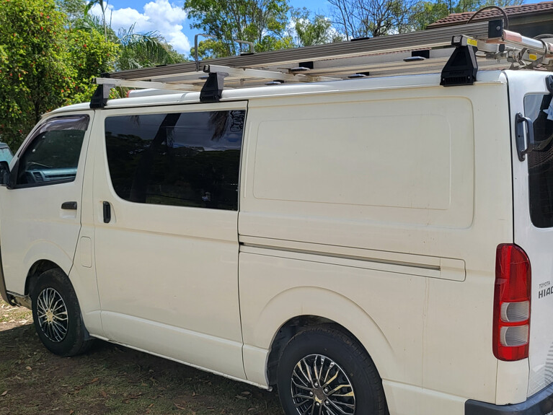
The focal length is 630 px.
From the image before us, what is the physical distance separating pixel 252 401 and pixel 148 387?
0.85 m

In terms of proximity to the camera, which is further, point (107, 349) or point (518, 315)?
point (107, 349)

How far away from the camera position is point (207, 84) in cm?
413

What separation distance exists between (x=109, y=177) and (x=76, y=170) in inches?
17.3

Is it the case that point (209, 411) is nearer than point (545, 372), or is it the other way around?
point (545, 372)

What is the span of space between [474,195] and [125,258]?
2.68 meters

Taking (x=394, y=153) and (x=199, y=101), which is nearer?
(x=394, y=153)

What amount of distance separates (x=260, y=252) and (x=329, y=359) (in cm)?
75

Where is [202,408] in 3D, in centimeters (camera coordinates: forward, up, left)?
(435, -141, 52)

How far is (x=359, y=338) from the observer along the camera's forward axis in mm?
3364

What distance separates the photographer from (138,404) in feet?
14.6

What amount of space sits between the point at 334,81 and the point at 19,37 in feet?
44.1

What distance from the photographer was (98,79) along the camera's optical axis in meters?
4.98

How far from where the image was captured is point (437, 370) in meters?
3.09

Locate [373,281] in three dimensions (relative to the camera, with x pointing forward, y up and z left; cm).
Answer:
(328, -39, -51)

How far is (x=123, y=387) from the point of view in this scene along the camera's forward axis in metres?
4.77

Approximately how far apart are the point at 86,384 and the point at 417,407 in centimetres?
280

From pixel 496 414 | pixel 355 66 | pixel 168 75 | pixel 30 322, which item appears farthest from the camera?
pixel 30 322

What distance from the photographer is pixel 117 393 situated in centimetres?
466

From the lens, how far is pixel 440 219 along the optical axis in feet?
10.00

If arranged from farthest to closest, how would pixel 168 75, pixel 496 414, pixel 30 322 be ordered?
pixel 30 322, pixel 168 75, pixel 496 414

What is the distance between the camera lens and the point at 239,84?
5.06m

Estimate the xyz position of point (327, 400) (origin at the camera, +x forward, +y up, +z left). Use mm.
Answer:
(3571, -1114, -296)
